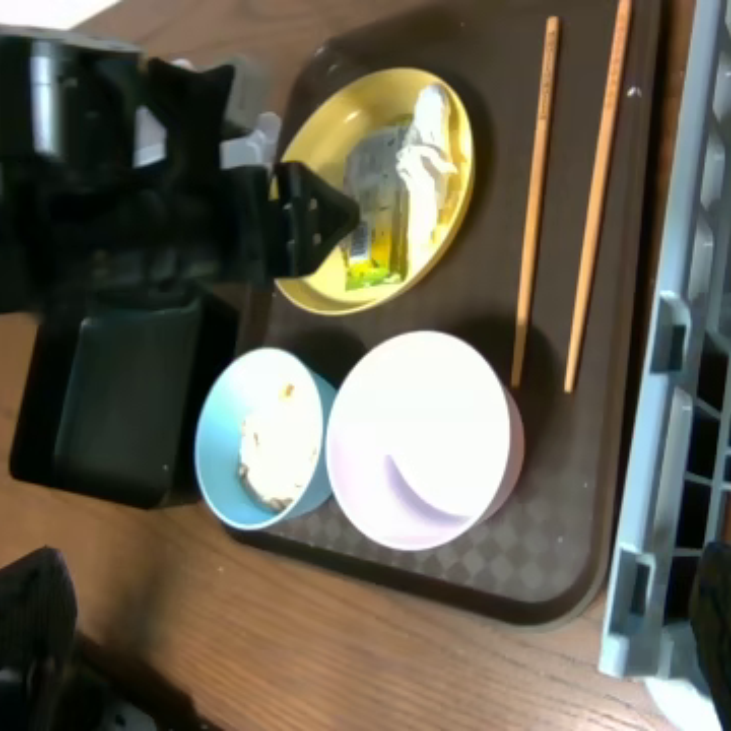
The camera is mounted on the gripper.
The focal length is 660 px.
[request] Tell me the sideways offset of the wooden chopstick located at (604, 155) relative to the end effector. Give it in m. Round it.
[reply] right by 0.13m
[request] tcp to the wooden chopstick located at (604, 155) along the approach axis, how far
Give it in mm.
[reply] approx. 317mm
